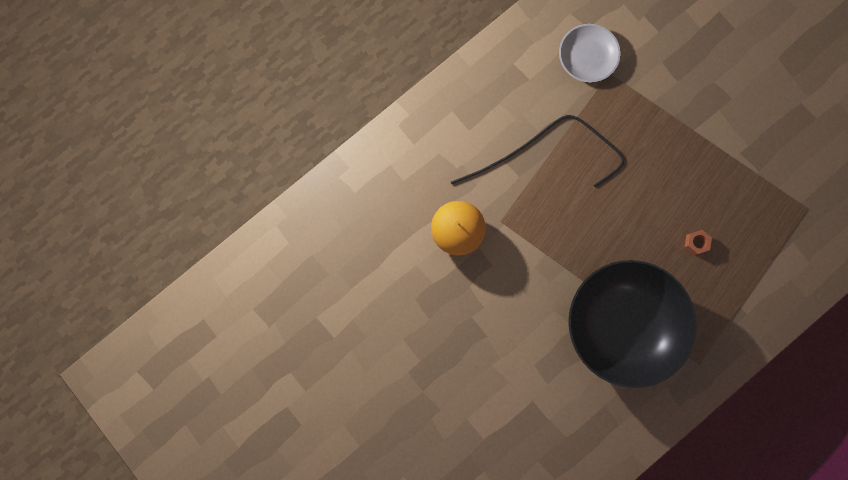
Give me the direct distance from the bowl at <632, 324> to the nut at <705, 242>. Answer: 164 millimeters
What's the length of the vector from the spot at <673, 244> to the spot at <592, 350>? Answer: 204 millimeters
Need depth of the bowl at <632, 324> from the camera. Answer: 1027 millimeters
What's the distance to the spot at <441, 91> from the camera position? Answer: 1085 millimeters
